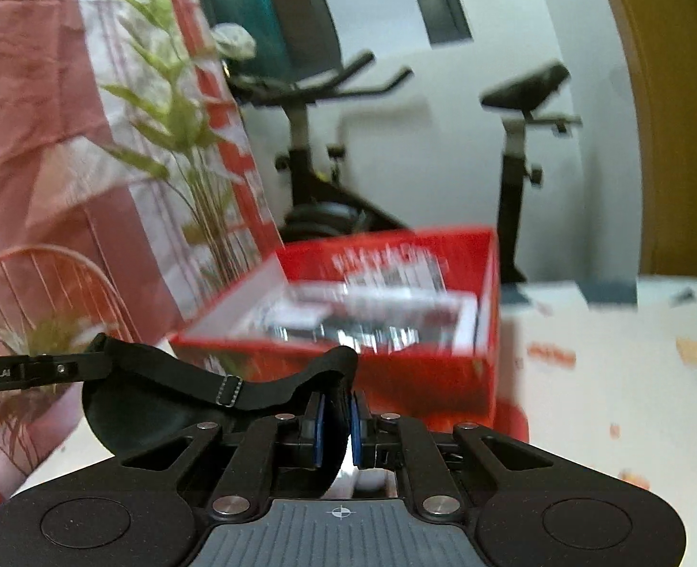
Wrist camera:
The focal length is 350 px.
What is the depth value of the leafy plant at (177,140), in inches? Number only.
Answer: 26.7
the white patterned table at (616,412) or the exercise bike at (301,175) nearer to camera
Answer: white patterned table
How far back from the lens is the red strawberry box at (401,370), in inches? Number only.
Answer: 8.9
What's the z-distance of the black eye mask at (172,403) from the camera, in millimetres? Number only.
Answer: 173
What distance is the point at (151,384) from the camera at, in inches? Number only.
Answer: 7.0
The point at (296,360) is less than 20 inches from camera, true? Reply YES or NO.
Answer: YES
